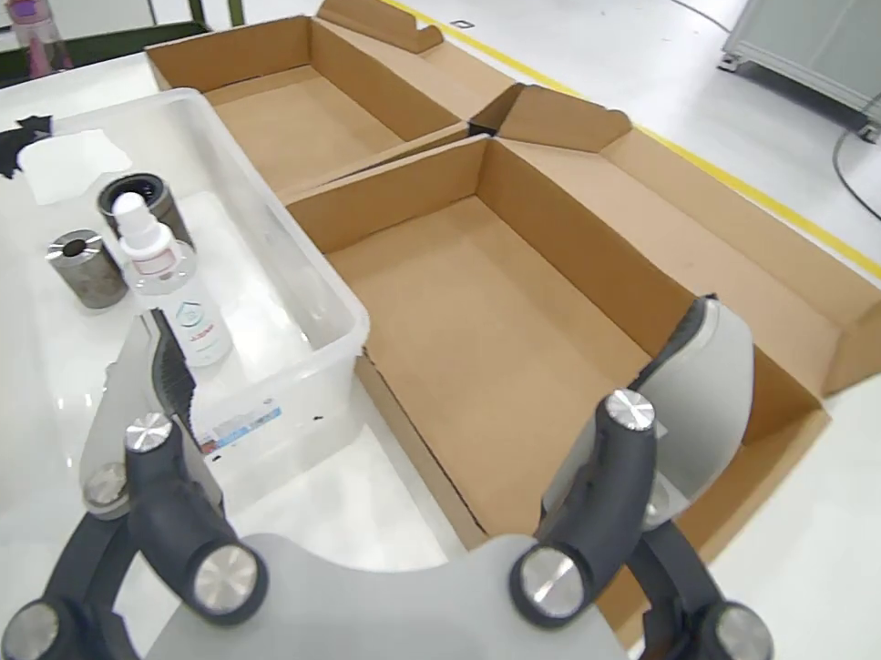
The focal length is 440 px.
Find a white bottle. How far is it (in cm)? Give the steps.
Location: (162, 274)
Edges: (141, 300), (195, 258)
Size in pixels = sqrt((195 - 141)^2 + (300 - 258)^2) = 68 px
Real size ≈ 3.8 cm
Depth = focal length * real size / size in pixels = 440 * 3.8 / 68 = 24.6 cm
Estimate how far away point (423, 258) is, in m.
0.395
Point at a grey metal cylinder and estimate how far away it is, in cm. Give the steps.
Location: (81, 258)
Edges: (65, 234), (109, 306)
Size in pixels = sqrt((109 - 65)^2 + (306 - 234)^2) = 84 px
Real size ≈ 6.2 cm
Depth = focal length * real size / size in pixels = 440 * 6.2 / 84 = 32.5 cm
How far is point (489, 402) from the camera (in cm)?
31.2
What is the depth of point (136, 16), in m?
1.762
